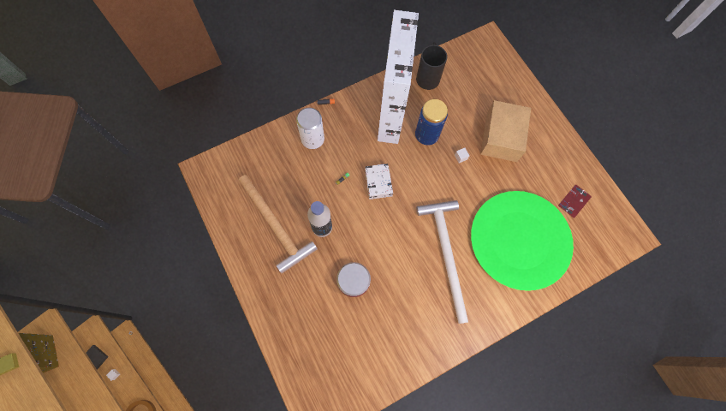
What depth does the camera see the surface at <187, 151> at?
approximately 223 cm
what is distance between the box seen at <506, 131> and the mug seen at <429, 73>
approximately 27 cm
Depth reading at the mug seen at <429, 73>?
approximately 127 cm
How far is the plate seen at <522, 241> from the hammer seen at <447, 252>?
approximately 21 cm
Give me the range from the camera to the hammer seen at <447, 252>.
approximately 117 cm
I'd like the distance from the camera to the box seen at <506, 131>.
approximately 123 cm
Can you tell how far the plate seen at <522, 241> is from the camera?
approximately 120 cm
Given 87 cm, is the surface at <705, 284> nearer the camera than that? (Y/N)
N
